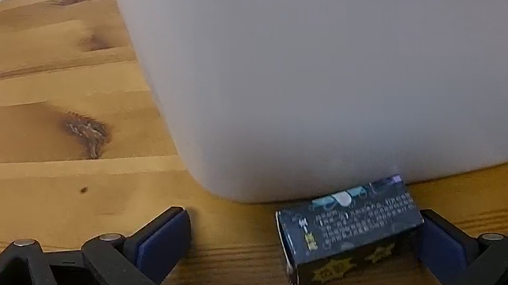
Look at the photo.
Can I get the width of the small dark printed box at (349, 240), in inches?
around 1.1 in

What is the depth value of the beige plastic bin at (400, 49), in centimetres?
around 9.9 cm

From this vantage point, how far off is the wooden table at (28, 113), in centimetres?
around 20.4 cm

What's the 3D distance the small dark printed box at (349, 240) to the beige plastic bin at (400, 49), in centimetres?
around 6.7 cm

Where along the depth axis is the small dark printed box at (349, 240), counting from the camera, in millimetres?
around 130 mm

